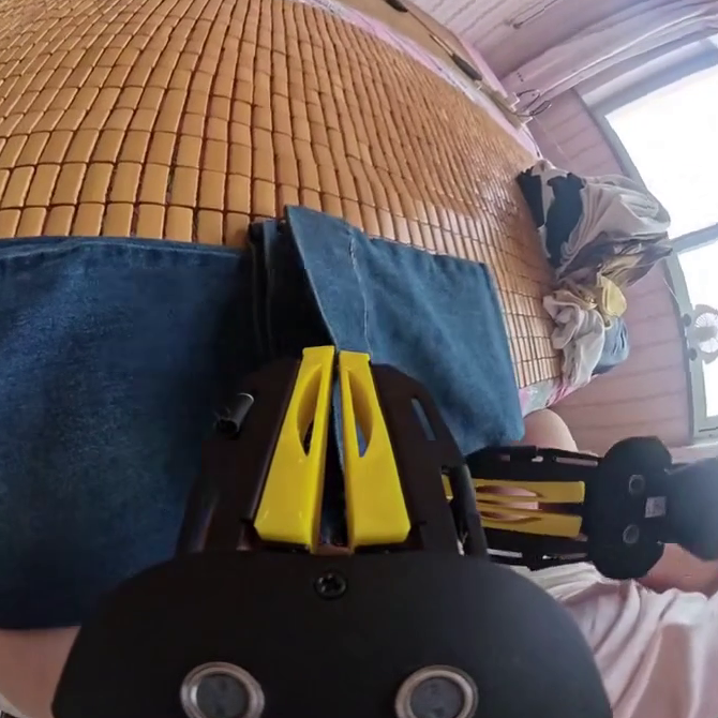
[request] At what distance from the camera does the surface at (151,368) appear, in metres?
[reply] around 0.174 metres
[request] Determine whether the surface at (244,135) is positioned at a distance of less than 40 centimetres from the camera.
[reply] yep
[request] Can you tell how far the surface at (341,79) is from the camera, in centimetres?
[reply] around 37.9 centimetres
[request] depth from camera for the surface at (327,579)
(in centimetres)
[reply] around 4.9 centimetres
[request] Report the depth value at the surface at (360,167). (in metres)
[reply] around 0.353 metres
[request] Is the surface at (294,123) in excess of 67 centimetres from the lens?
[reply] nope
